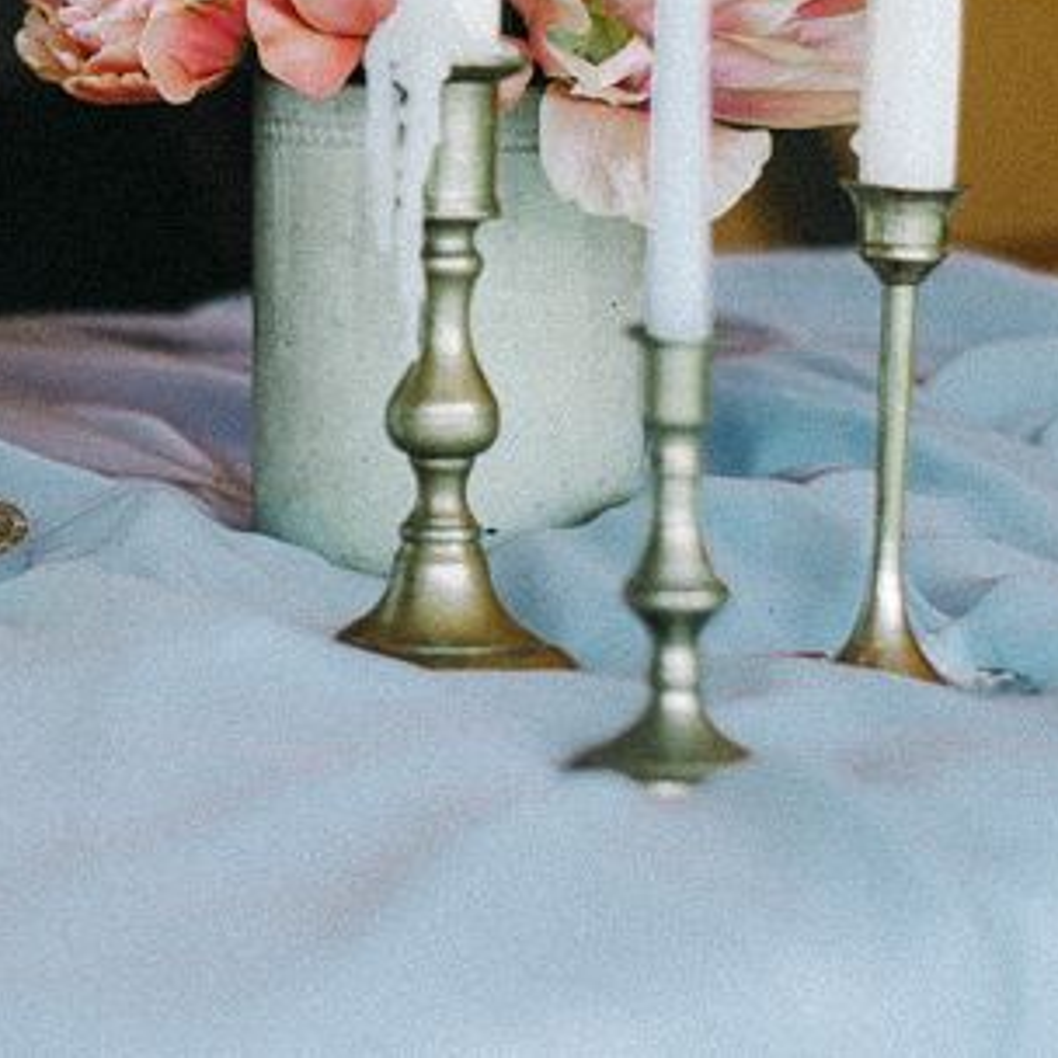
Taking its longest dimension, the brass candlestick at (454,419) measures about 0.16 metres.
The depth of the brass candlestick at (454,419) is 1.28 metres.
